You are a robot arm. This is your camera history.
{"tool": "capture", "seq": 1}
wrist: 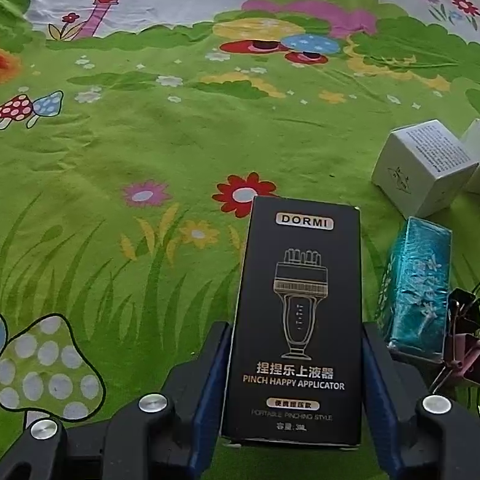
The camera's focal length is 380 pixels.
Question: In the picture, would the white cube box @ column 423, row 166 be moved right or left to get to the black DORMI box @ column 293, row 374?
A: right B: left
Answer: B: left

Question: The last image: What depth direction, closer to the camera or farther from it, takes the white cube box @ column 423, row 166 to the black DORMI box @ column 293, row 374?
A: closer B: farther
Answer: A: closer

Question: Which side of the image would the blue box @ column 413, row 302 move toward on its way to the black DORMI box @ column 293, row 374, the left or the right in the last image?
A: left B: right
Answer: A: left

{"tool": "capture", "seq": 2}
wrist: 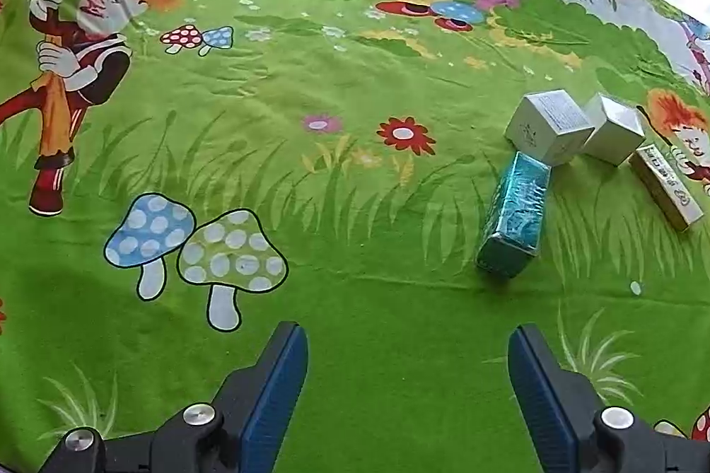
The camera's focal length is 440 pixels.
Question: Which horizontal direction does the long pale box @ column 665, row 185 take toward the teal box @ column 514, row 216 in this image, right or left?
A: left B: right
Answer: A: left

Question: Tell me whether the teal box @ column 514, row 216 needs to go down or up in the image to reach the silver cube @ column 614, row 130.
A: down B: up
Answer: B: up

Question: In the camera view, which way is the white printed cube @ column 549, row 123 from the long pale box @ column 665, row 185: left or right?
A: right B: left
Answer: B: left

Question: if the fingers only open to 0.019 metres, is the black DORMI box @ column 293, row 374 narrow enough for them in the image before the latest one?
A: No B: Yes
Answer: A: No

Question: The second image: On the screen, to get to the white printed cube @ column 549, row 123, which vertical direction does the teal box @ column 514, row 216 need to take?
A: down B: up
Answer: B: up

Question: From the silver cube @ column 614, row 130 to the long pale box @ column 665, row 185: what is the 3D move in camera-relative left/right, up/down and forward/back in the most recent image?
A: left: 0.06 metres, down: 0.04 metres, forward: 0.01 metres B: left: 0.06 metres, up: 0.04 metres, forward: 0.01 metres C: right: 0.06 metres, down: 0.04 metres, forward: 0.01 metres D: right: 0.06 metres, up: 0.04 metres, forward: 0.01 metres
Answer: C: right: 0.06 metres, down: 0.04 metres, forward: 0.01 metres

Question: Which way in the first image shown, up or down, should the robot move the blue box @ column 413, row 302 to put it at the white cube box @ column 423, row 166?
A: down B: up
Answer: B: up

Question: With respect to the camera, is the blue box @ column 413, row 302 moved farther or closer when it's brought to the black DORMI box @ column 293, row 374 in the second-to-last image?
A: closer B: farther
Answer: A: closer

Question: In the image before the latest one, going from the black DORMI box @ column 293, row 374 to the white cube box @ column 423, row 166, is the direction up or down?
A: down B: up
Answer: B: up

